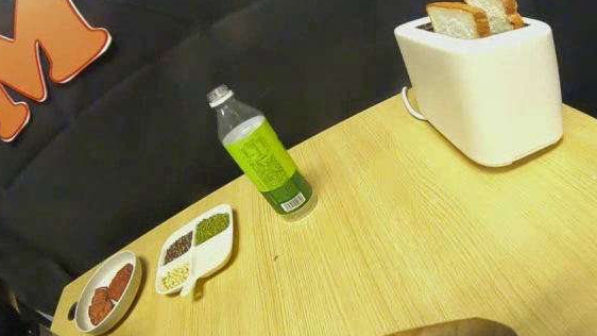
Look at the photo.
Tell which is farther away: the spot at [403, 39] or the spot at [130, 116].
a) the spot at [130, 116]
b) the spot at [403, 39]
a) the spot at [130, 116]
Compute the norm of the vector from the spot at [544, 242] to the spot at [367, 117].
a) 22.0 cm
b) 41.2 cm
b) 41.2 cm
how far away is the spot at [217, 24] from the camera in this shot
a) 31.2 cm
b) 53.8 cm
b) 53.8 cm
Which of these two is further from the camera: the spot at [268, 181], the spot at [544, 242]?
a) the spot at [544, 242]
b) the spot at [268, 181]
b) the spot at [268, 181]
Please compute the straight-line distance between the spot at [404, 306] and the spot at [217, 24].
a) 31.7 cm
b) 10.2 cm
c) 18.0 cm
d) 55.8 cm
d) 55.8 cm
